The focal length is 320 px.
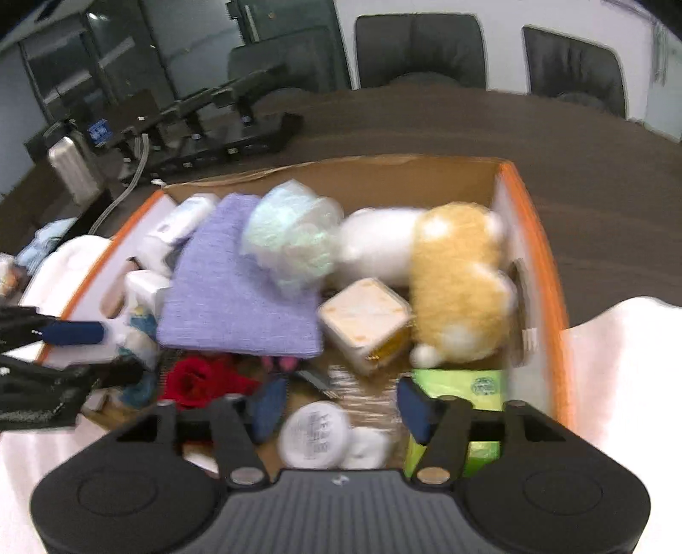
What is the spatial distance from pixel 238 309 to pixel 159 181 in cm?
46.7

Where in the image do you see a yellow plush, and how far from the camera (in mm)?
(460, 281), 150 mm

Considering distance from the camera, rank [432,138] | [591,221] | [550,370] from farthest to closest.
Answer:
[432,138] → [591,221] → [550,370]

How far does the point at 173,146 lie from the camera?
1.488 ft

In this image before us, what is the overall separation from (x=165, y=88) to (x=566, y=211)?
12.579 ft

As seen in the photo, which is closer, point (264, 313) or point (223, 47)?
point (264, 313)

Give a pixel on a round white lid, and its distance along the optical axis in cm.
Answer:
[316, 435], 15.0 cm

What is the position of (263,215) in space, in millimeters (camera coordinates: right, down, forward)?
(-44, -51, 165)

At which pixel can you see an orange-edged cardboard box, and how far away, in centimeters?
(550, 273), 12.1 centimeters

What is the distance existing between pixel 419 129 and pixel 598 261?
0.315 meters

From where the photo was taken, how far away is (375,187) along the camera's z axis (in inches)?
9.04

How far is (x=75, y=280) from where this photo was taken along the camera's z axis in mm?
329

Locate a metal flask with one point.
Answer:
(75, 171)

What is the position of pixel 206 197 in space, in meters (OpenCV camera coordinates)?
(-0.117, -0.095, 0.243)

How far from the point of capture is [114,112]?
1279 mm

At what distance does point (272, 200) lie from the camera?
167 mm

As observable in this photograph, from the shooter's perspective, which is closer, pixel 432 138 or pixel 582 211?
pixel 582 211

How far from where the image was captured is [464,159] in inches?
7.65

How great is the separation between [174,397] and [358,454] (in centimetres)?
10.1

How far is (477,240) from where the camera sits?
0.160m

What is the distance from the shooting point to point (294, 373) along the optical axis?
0.583ft
